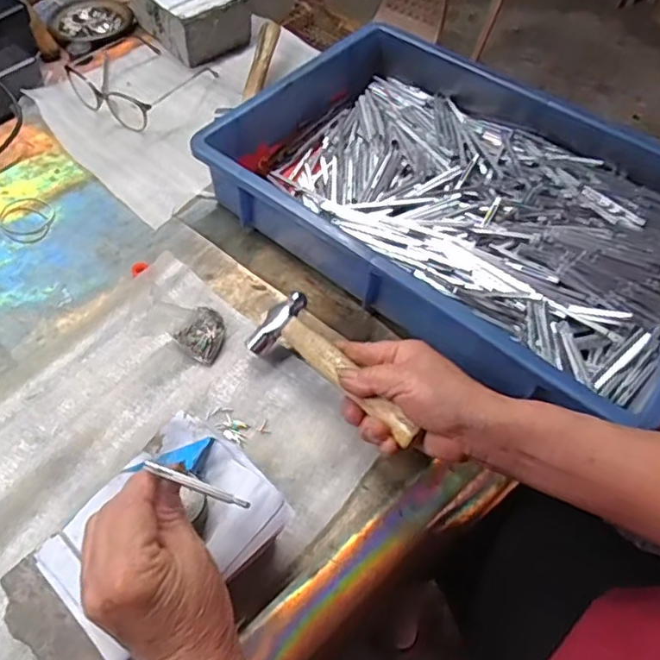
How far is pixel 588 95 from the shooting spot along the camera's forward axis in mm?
1549

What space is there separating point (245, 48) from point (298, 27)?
13.14 inches

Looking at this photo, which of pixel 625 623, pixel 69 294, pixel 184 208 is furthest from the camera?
pixel 184 208

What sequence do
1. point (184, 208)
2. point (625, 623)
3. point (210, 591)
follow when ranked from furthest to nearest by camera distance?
point (184, 208) > point (625, 623) > point (210, 591)

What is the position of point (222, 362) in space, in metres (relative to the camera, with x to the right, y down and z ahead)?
(-0.091, 0.027, 0.488)

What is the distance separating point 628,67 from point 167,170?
143.1 cm

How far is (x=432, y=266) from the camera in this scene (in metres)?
0.517

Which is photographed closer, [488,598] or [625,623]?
[625,623]

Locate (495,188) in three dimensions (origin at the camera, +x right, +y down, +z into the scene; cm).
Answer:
(14.8, -13.0, 56.7)

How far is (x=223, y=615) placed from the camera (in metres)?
0.292

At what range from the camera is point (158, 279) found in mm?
525

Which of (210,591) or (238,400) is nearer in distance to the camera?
(210,591)

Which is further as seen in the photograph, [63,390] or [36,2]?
[36,2]

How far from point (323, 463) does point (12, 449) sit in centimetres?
22.9

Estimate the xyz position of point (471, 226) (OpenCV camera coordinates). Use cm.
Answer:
(12.2, -9.2, 54.7)

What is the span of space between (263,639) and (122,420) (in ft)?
0.600

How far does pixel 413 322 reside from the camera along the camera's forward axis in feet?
1.622

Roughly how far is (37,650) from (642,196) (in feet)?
1.894

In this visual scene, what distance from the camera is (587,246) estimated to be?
20.59 inches

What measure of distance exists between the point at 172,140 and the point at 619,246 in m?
0.444

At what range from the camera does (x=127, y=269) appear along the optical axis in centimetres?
53.3

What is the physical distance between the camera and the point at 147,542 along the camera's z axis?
278 mm

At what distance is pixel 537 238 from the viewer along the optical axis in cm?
52.8
